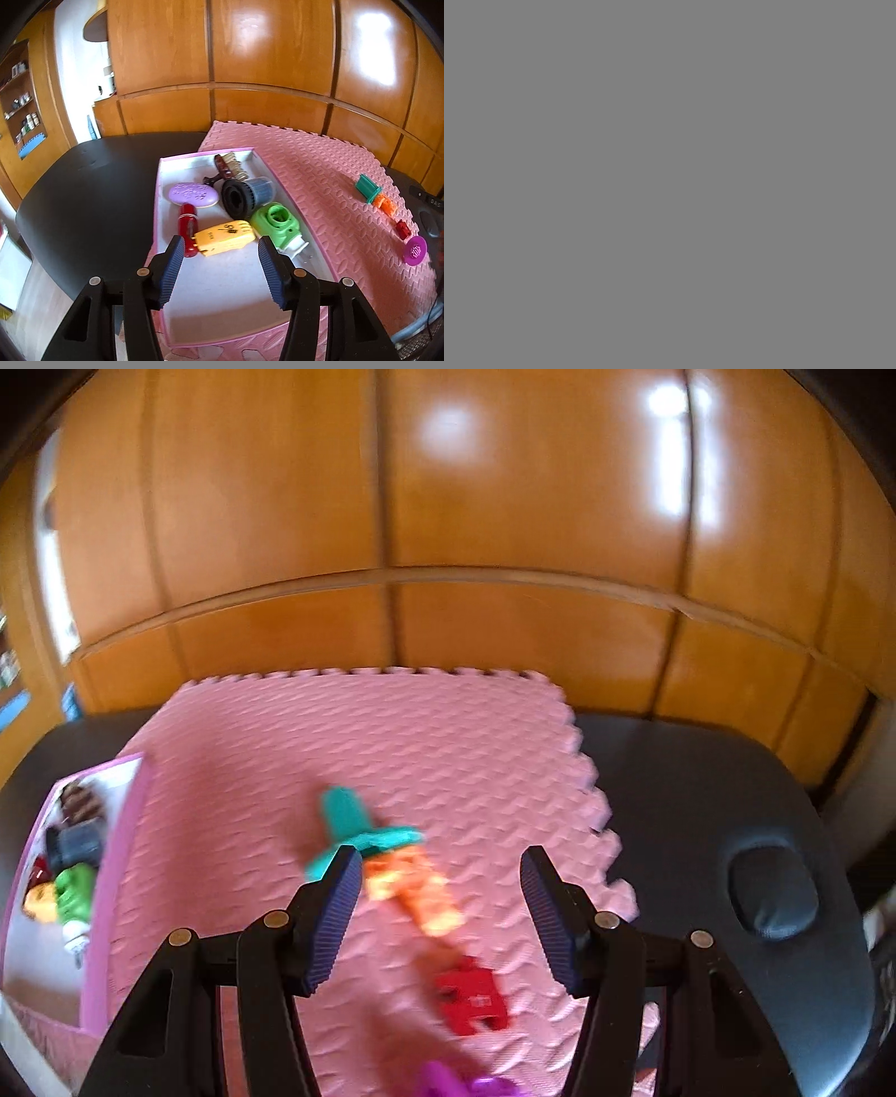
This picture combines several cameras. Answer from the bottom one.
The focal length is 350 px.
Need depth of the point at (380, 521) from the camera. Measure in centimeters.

32.7

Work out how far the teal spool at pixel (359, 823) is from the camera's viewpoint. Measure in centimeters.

21.2

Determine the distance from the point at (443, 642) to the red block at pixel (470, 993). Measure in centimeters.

39.1

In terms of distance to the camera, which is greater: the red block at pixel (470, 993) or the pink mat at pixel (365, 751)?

pink mat

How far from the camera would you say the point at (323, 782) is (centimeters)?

28.9

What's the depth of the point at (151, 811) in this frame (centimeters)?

25.2

